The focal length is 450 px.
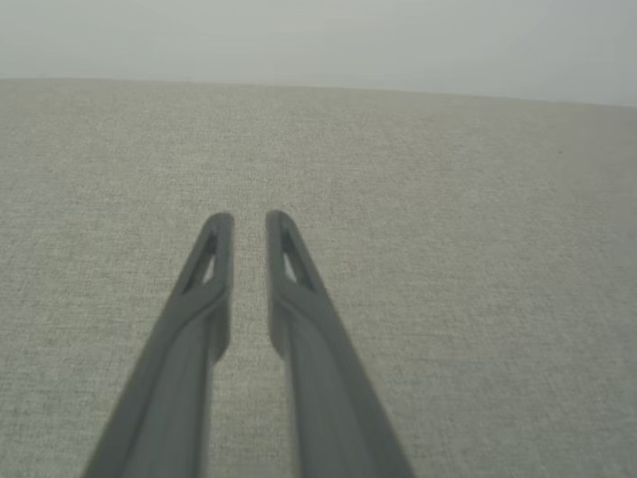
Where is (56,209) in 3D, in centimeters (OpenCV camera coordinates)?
(-16.0, -1.7, 25.4)

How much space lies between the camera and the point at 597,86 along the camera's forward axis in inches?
27.03

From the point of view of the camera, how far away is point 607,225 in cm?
30.5

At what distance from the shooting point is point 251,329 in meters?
0.211

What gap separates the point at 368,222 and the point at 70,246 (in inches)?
6.86

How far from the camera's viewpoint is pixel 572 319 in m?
0.244

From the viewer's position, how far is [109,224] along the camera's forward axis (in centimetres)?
24.8

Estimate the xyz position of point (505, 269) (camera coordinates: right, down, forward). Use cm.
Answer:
(10.3, 1.6, 26.3)

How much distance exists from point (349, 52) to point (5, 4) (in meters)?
0.472

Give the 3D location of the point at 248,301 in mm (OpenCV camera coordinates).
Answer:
(-35, 31, 222)

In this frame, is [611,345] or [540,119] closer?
[611,345]

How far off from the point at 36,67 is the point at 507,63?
2.231ft

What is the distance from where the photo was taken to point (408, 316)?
23.1cm

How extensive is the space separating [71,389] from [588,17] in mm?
740

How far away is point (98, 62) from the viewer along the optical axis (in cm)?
57.8

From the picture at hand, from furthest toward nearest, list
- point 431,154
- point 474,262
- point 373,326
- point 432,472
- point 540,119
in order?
point 540,119
point 431,154
point 474,262
point 373,326
point 432,472

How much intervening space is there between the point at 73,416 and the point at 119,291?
0.206 feet

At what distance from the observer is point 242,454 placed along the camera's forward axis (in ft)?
0.574

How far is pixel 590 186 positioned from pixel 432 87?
36.9 cm

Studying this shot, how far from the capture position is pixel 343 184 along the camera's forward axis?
0.306 m

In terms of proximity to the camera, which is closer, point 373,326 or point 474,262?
point 373,326

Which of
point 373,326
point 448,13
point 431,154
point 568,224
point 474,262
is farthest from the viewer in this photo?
point 448,13

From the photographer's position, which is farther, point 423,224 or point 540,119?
point 540,119
